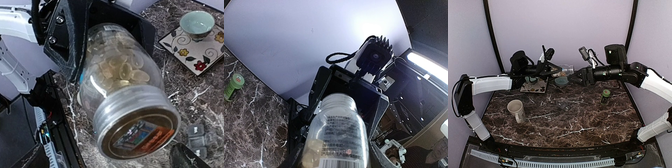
What's the left-right separation from the fingertips to the pill jar located at (118, 81)? right: 4 mm
Point the gripper at the pill jar located at (118, 81): going by the camera picture, up or down? up
How far ahead of the fingertips is the pill jar located at (118, 81), measured along the gripper's pointing direction? 6 mm
